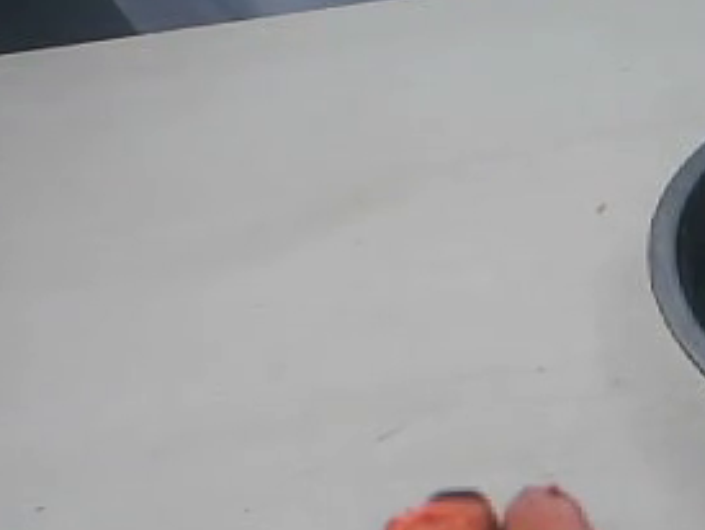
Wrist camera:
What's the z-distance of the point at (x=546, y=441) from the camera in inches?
About 15.2 inches.
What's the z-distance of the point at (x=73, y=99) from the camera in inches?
About 26.0 inches.
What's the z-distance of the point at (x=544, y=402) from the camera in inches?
About 15.7 inches.
